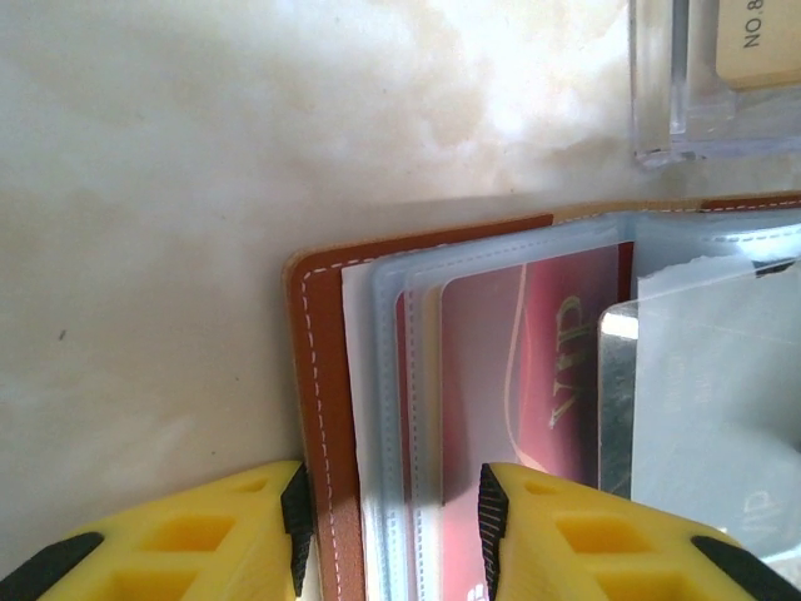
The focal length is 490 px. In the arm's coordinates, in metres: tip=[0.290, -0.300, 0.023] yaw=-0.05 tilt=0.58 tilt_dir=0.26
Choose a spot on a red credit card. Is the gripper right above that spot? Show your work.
Red credit card: at (526, 376)
Spot straight below the gripper: (396, 484)
Offset right in the image ≈ 0.026 m
Offset up in the image ≈ 0.019 m
Image right, in the arm's axes = (cos(yaw), sin(yaw)) = (cos(-0.05), sin(-0.05)) = (0.999, -0.050)
Image up, in the arm's axes = (-sin(yaw), cos(yaw)) = (0.050, 0.999)
Move = offset right × image right + offset up × image up = 0.026 × (0.999, -0.050) + 0.019 × (0.050, 0.999) = (0.027, 0.018) m
New position = tip + move = (0.290, -0.300) + (0.027, 0.018) = (0.317, -0.282) m
Distance to move = √(0.027² + 0.018²) = 0.032 m
Lined up (within 0.02 m)? 0.032 ≥ 0.02, so no
